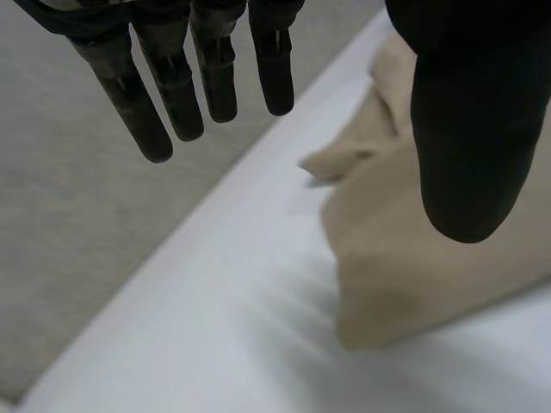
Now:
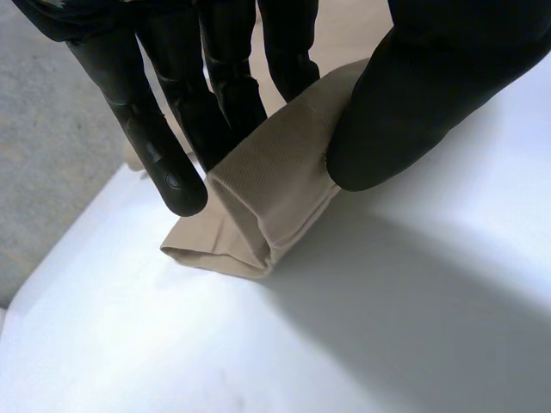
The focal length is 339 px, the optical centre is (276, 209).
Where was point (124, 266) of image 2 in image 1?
[167, 361]
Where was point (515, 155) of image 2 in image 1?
out of view
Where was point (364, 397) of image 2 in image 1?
out of view
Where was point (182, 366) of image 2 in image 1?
out of view
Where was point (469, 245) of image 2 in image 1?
out of view
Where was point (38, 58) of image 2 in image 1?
[94, 151]
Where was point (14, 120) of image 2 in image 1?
[63, 206]
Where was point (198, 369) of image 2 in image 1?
out of view
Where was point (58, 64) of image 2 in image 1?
[111, 156]
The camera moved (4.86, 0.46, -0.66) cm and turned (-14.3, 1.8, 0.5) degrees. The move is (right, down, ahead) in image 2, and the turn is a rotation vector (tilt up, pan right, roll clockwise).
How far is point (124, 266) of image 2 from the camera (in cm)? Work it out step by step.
Match in image 1: (167, 361)
Lens distortion: small
Corrected for the turn = (167, 361) rotated by (14.3, -1.8, -0.5) degrees = (165, 270)
Shift in x = 165 - 124 = 41 px
Pixels from centre = 165 - 276 = -111 px
Depth = (focal length * move right - pixels from centre * move ahead) / shift = (339 * 4.86 - (-111) * (-0.66)) / 41 = (1647.54 - 73.26) / 41 = 1574.28 / 41 = 38.4 cm
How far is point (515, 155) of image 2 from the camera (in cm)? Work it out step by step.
Match in image 1: out of view, so can't triangulate
Depth by eye: about 19.0 cm
